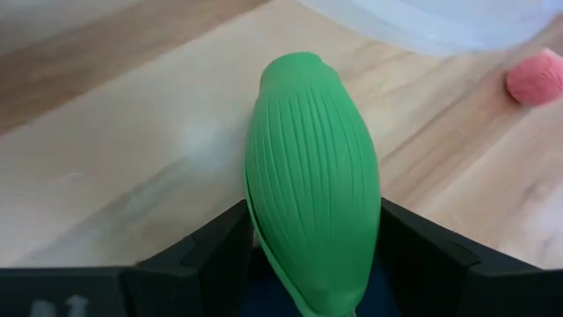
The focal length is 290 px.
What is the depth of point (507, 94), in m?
0.171
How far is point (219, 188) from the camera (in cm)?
12.4
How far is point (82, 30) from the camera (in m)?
0.121
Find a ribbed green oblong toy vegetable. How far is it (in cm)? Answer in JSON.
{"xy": [311, 175], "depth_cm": 7.9}
